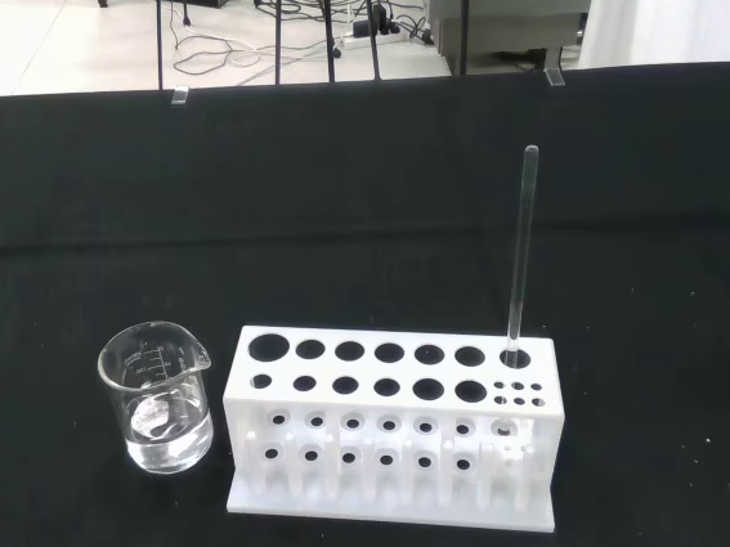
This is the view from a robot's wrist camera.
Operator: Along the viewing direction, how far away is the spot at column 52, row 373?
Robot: 26.5 inches
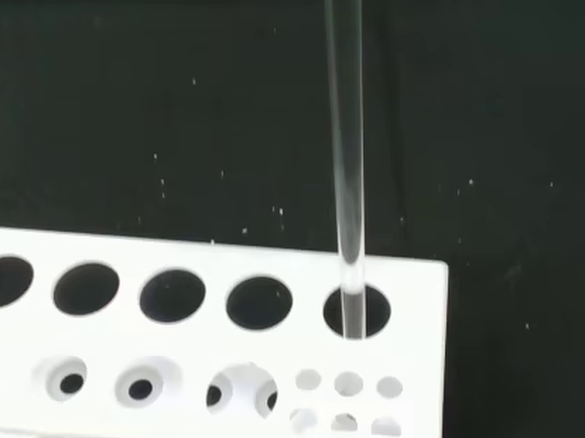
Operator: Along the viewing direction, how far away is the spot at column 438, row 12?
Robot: 18.8 inches
